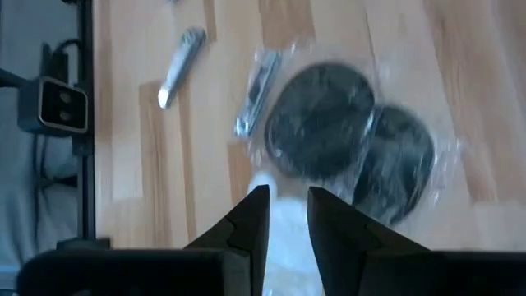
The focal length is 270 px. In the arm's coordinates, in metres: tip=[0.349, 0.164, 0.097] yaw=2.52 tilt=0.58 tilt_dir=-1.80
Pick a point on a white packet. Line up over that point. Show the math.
White packet: pixel (283, 215)
Spot straight below the gripper: (310, 195)
Gap right in the image ~ -0.017 m
Gap up in the image ~ -0.014 m
Image right, in the arm's axes = (cos(yaw), sin(yaw)) = (cos(2.52), sin(2.52)) = (-0.813, 0.582)
Image up, in the arm's axes = (-sin(yaw), cos(yaw)) = (-0.582, -0.813)
Move = gap right * image right + gap up * image up = -0.017 * (-0.813, 0.582) + (-0.014) * (-0.582, -0.813) = (0.022, 0.001) m
Target = tip + move = (0.349, 0.164) + (0.022, 0.001) = (0.371, 0.165) m
Length of the move = sqrt(0.022**2 + 0.001**2) = 0.022 m
Lined up before moving (within 0.02 m)? 0.022 >= 0.02, so no
